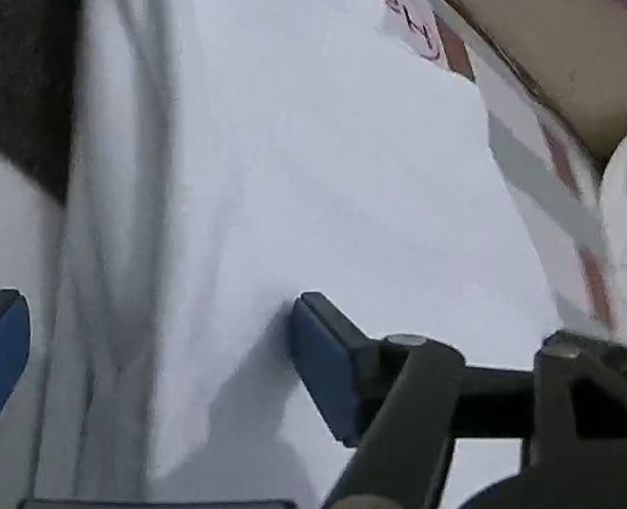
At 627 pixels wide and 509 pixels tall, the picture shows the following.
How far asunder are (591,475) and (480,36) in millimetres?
577

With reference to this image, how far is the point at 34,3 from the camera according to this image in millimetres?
200

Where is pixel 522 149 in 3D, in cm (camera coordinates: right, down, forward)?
(17.0, -7.8, 55.0)

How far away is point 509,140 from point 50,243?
421 millimetres

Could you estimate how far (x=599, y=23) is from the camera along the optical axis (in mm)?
601

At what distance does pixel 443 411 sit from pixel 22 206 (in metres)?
0.13

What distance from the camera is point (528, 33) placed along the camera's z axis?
0.61 m

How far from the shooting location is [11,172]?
6.83 inches

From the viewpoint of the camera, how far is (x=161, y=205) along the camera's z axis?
14.6 centimetres

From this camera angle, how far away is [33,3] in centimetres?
20.0

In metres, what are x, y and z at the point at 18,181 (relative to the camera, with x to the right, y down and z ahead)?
(-0.077, -0.018, 0.174)

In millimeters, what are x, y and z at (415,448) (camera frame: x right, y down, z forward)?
(13, 23, 81)

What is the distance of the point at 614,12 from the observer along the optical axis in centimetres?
58.6

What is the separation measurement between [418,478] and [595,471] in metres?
0.02

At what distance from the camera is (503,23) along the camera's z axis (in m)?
0.60

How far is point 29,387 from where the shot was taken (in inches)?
6.19
